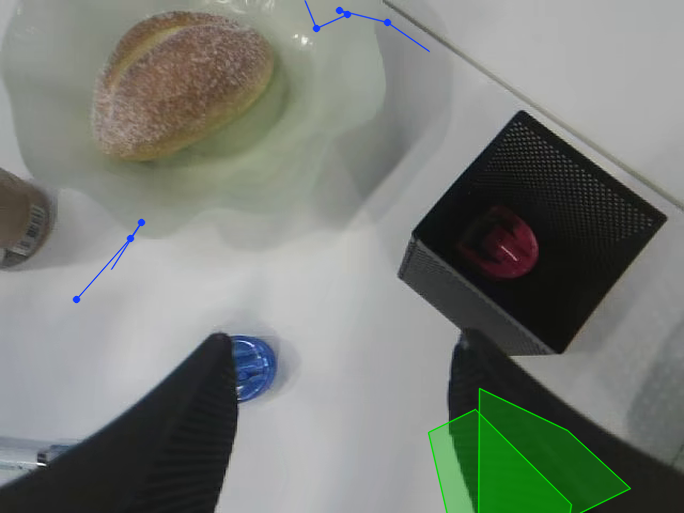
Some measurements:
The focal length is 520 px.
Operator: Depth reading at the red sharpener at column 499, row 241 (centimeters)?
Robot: About 29.2 cm
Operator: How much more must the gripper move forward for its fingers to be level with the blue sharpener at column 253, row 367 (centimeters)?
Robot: About 13.6 cm
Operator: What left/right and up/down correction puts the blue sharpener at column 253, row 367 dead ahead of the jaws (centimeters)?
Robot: 4.5 cm to the left and 11.3 cm down
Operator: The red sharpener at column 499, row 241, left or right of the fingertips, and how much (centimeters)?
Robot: 9.2 cm to the right
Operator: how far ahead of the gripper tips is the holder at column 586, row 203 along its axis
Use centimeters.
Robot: About 11.4 cm
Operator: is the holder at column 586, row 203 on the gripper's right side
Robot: Yes
